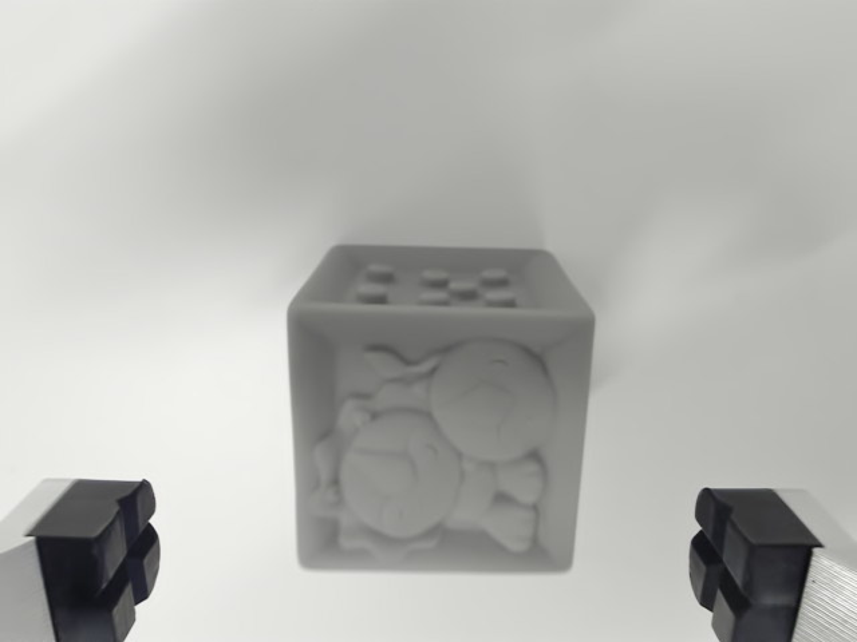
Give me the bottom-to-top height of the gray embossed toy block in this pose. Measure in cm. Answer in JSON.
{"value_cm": 5.2}

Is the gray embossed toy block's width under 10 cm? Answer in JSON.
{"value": true}

